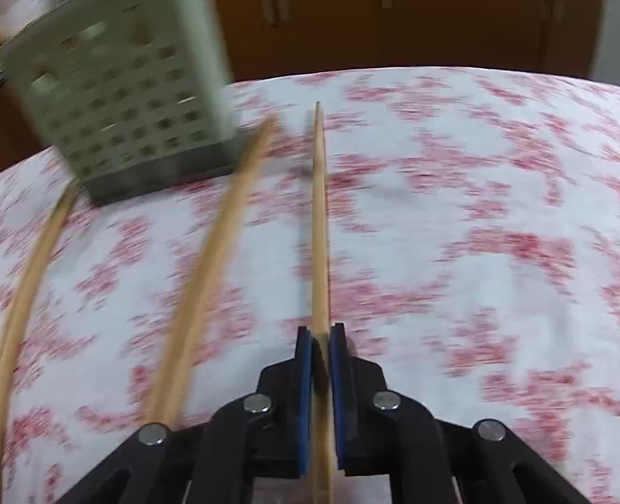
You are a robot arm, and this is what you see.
If you measured from the camera, would the point at (x=250, y=361) or the point at (x=449, y=235) be closer? It looks like the point at (x=250, y=361) is nearer.
If you stretched a string from the point at (x=106, y=80) straight to the point at (x=483, y=365), how long would it be in m? 0.233 m or so.
depth of the point at (x=483, y=365)
(in m) It's 0.115 m away.
Checking: how far is the point at (x=106, y=80) from my camera right now in m? 0.149 m.
